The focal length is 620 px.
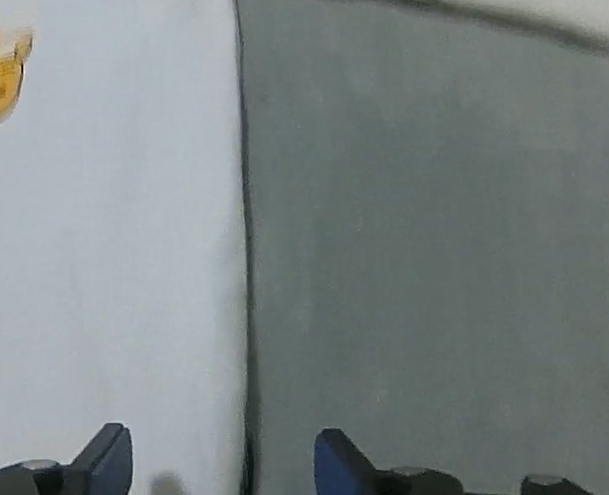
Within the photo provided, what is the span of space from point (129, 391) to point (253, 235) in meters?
0.068

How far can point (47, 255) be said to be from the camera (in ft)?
0.723

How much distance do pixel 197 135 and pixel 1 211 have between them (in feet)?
0.284

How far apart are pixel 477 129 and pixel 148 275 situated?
0.133 meters

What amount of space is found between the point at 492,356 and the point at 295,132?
0.363ft

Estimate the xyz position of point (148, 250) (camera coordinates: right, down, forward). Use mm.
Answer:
(-55, 1, 216)

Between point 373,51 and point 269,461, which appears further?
point 373,51

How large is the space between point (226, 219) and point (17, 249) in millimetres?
84

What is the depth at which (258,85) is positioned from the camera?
25.0cm

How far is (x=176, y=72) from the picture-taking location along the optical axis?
25.5 centimetres

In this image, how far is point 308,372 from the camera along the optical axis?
0.624 feet

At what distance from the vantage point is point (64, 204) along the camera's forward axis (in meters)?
0.230

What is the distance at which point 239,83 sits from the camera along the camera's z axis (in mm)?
250

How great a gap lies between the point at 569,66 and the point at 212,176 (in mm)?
157

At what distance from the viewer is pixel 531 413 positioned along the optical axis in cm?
17.6

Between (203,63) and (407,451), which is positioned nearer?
(407,451)

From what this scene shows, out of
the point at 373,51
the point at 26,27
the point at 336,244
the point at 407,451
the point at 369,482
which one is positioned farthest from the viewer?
the point at 26,27

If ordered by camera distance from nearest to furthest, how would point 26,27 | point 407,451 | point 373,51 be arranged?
point 407,451
point 373,51
point 26,27

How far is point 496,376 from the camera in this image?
183 millimetres

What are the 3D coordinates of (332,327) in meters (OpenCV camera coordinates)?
(0.009, 0.025, 0.197)

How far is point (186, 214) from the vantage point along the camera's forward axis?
8.70 inches

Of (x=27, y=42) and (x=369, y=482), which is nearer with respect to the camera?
(x=369, y=482)

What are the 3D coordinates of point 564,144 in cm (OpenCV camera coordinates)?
(10.0, -4.0, 22.2)
